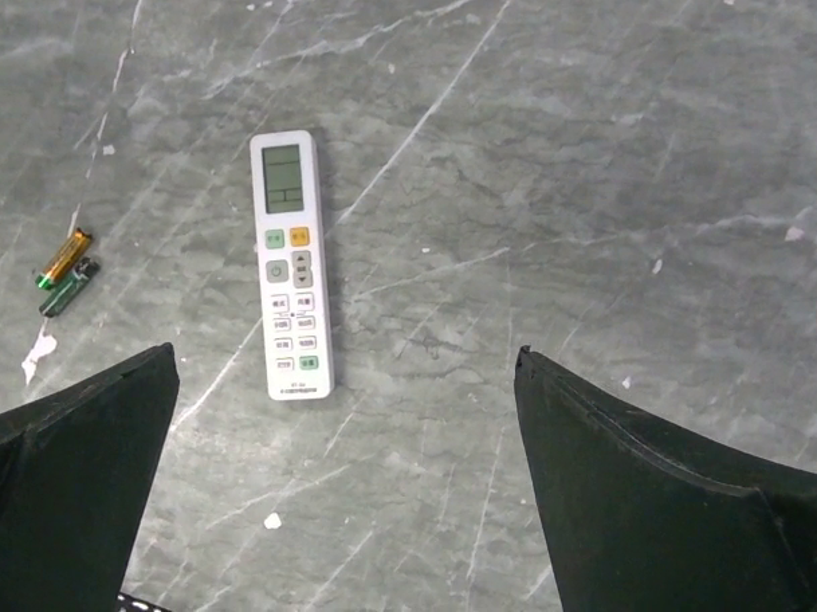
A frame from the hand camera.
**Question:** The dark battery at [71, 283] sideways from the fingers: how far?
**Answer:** 17.1 cm left

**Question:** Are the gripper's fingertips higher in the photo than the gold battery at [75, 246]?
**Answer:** no

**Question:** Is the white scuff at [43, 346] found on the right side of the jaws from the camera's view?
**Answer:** no

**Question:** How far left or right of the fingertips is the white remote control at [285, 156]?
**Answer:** 3.9 cm left

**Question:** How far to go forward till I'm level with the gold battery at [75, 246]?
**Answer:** 16.0 cm

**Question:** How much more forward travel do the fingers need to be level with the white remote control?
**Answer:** 18.3 cm

